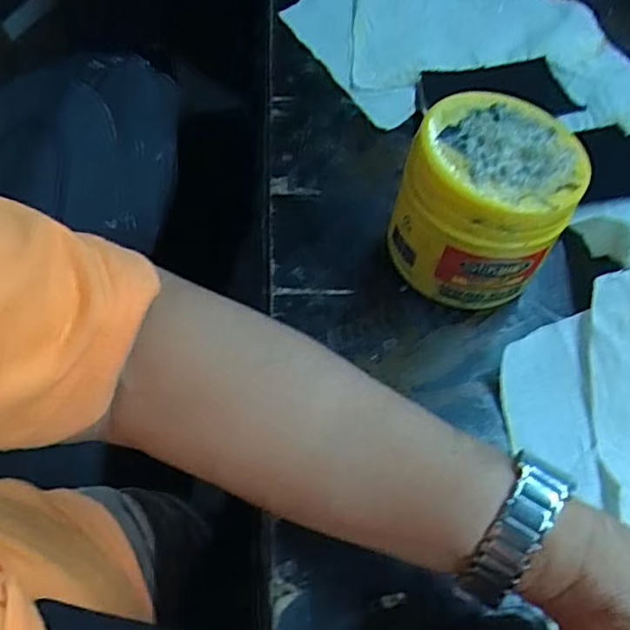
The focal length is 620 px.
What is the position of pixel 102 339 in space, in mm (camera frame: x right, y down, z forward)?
(-79, 9, 230)

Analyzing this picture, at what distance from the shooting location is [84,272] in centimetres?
23.7

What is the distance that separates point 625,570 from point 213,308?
0.177m

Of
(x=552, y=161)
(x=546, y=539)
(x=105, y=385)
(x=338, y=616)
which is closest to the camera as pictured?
(x=546, y=539)

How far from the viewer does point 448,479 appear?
223 mm

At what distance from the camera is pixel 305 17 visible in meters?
0.518

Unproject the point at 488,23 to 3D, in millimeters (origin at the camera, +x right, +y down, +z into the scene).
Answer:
(137, -231, 487)

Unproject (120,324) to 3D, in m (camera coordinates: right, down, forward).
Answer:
(-0.074, 0.003, 0.234)

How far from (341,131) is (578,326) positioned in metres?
0.218

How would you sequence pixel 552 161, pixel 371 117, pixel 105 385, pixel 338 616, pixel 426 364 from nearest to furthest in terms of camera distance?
pixel 105 385, pixel 338 616, pixel 552 161, pixel 426 364, pixel 371 117

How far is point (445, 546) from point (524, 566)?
2.7 centimetres

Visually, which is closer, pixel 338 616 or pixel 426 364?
pixel 338 616

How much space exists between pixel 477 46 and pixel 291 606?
41.0 centimetres

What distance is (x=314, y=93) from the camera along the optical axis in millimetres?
470

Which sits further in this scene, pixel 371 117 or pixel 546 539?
pixel 371 117

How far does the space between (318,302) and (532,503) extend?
192mm

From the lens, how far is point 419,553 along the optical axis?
234mm

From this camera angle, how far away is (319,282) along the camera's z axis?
0.382m

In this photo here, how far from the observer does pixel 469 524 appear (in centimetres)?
21.8

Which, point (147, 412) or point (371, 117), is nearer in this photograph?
point (147, 412)

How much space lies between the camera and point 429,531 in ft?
0.733

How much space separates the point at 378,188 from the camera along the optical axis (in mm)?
418

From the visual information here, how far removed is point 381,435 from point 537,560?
68 millimetres
